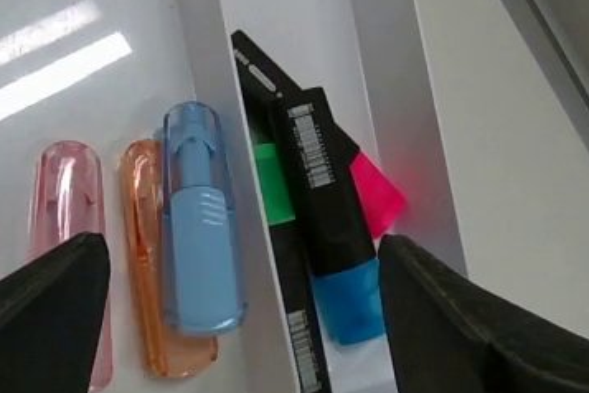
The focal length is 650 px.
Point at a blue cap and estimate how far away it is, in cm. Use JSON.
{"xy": [348, 294], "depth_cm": 25.8}
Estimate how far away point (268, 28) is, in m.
0.284
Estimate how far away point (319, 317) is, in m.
0.268
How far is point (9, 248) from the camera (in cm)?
21.7
